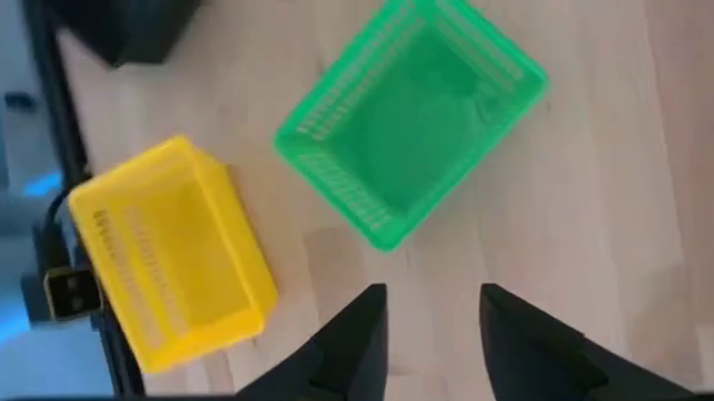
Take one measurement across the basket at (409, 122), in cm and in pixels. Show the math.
Physical size ≈ 15.7 cm
Edges: (323, 195), (489, 21)
Size in pixels = √((489 − 323)² + (195 − 21)²) = 240 px
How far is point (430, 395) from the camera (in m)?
0.348
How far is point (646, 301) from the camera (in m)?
0.308
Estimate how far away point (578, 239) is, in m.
0.313
